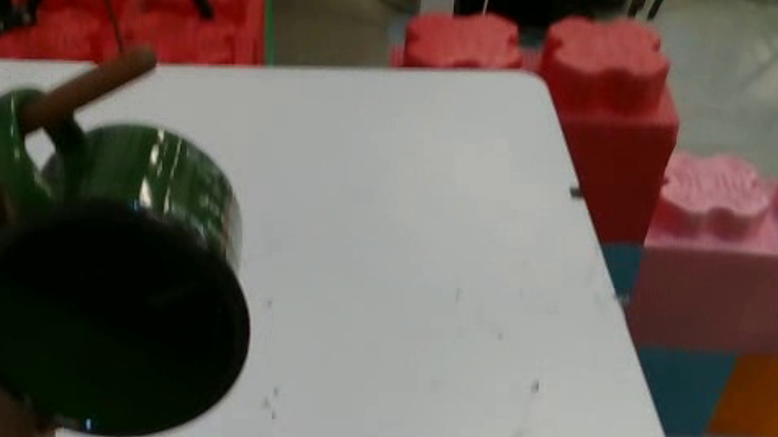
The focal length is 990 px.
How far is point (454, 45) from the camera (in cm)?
105.1
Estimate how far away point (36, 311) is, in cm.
33.4
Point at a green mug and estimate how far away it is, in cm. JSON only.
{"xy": [108, 313], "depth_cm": 35.0}
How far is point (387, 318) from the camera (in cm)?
66.4
